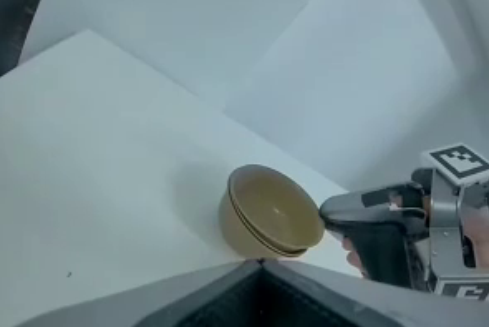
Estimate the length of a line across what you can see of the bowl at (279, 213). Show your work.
Physical size ~ 12.3 cm
Edge pixels: (235, 170), (311, 247)
Size in the image = sqrt((311 - 235)**2 + (247 - 170)**2) = 108 px
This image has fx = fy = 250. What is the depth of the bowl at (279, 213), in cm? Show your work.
Depth = focal length * physical size / size in the image = 250 * 12.3 / 108 = 28.5 cm
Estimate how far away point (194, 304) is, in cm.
7.0
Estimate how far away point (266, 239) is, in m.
0.235
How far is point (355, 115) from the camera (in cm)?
78.2
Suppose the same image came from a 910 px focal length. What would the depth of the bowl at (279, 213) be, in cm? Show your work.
Depth = focal length * physical size / size in the image = 910 * 12.3 / 108 = 103.6 cm
